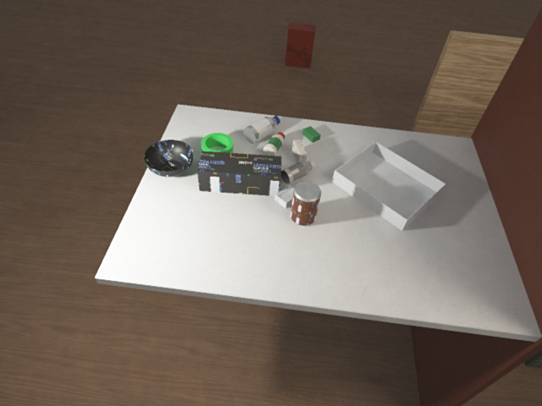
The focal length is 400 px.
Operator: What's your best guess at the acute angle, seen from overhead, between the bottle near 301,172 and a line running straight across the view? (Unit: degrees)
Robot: 36 deg
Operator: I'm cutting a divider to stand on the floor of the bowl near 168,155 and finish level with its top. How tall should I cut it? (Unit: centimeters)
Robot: 5 centimetres
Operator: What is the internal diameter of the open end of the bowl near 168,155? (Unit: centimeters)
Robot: 14 centimetres
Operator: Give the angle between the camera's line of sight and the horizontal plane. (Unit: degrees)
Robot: 48 deg
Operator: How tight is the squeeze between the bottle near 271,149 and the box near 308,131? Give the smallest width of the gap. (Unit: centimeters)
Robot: 8 centimetres
